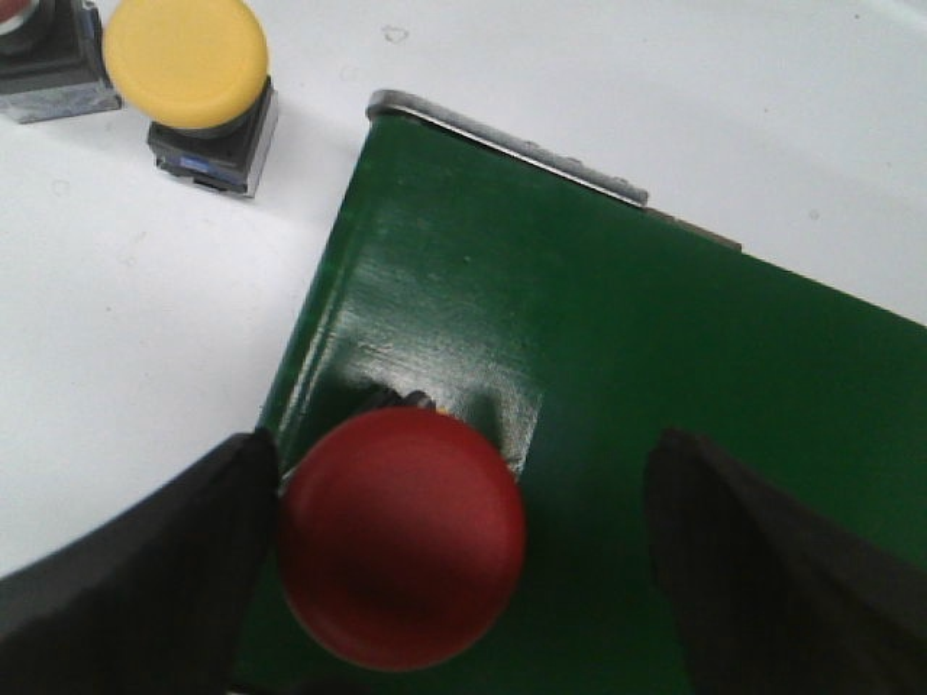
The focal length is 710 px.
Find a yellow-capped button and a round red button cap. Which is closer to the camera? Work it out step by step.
Yellow-capped button: at (197, 81), depth ≈ 17.6 cm
Round red button cap: at (401, 536), depth ≈ 11.4 cm
Comparison: 11.4 < 17.6
Closer: round red button cap
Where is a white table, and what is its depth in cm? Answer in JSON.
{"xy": [132, 335], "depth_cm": 23.8}
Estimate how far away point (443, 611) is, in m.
0.11
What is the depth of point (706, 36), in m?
0.29
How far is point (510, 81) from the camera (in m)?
0.27
